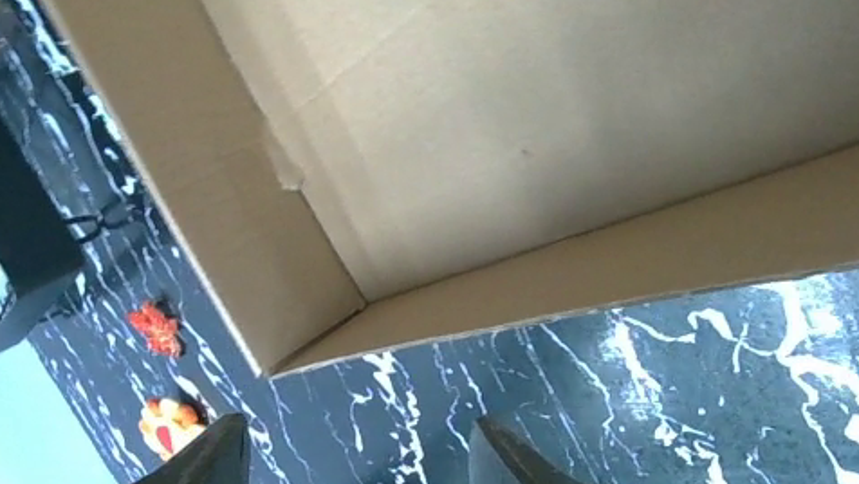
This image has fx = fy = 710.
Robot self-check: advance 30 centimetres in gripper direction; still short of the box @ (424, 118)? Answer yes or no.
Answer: No.
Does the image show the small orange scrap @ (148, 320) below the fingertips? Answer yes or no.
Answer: No.
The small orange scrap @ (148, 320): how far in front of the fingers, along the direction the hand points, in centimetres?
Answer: About 23.8 centimetres, forward only.
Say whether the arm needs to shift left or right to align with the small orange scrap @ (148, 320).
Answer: It's left for the small orange scrap @ (148, 320).
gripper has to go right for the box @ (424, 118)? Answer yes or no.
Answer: Yes.
